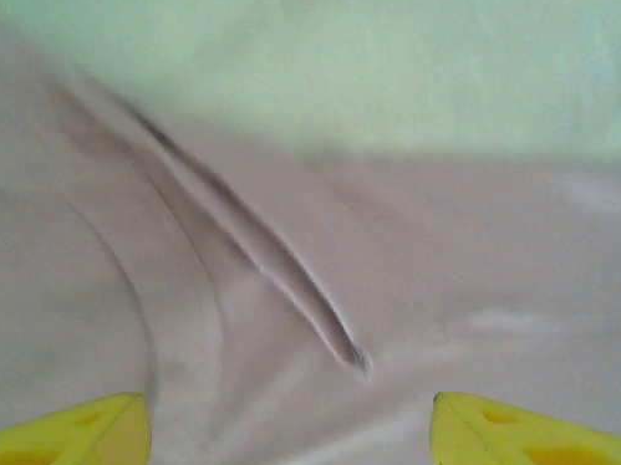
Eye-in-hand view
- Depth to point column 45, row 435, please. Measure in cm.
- 7.0 cm.
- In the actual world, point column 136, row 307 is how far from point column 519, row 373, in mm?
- 192 mm.
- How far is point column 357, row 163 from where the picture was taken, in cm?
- 19.6 cm.
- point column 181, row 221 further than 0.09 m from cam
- Yes.
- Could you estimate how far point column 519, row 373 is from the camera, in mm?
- 253 mm.
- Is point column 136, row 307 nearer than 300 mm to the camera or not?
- Yes.
